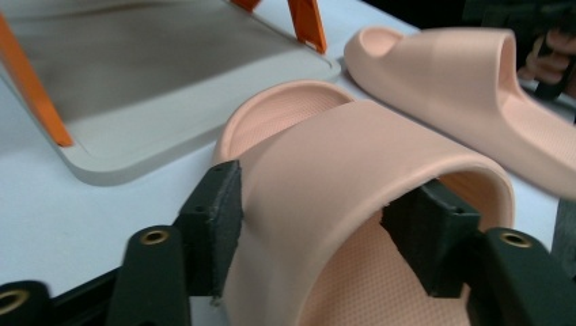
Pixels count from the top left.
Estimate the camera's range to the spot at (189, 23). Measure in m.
0.284

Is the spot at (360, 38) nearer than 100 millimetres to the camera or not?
Nope

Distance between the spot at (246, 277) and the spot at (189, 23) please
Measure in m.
0.270

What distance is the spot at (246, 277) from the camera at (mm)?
90

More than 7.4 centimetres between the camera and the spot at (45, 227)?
Yep

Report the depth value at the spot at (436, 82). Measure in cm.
23.9

